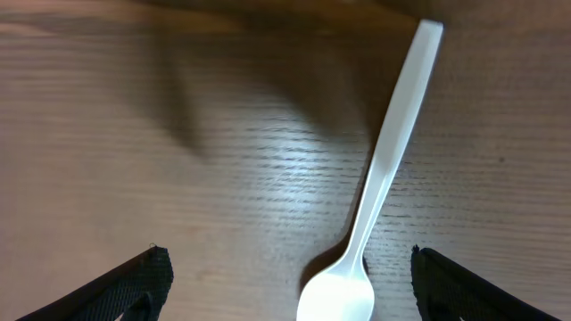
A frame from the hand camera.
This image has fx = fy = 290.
1. how far away is the spot at pixel (492, 41) from the camera in this shot
about 3.9 inches
2. how far away is the spot at pixel (400, 193) from the camera in this shot
about 5.0 inches
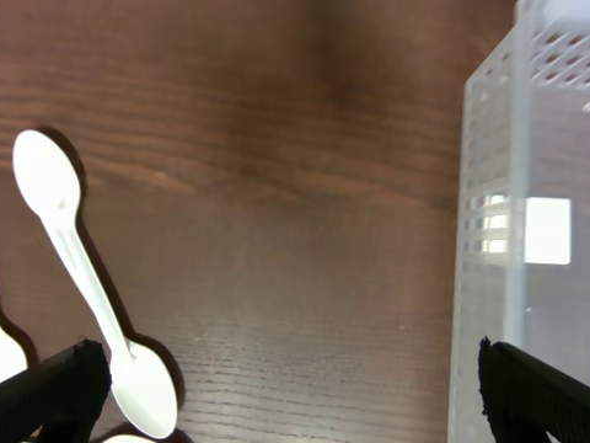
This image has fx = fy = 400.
3. how far away is the spot at pixel (289, 144) from the camera in this shot
about 11.0 inches
4. how far away is the spot at pixel (0, 144) from the camera in this shot
about 10.7 inches
